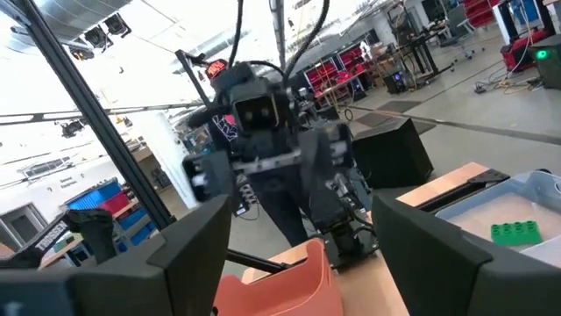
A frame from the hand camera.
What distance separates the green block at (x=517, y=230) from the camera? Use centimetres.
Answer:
Along the camera's viewing axis, the green block at (x=517, y=230) is 46.6 centimetres out.
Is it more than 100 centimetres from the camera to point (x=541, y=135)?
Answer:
yes
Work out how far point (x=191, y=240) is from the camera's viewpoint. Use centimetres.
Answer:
The estimated depth of point (x=191, y=240) from the camera is 6.8 centimetres.
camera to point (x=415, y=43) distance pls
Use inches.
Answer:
From where the picture was taken, point (x=415, y=43) is about 197.4 inches away.
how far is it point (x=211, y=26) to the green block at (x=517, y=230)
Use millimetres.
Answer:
The segment joining point (x=211, y=26) and the green block at (x=517, y=230) has a length of 4655 millimetres.
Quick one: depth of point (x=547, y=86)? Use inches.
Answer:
Measured from the camera, point (x=547, y=86) is 109.9 inches away.
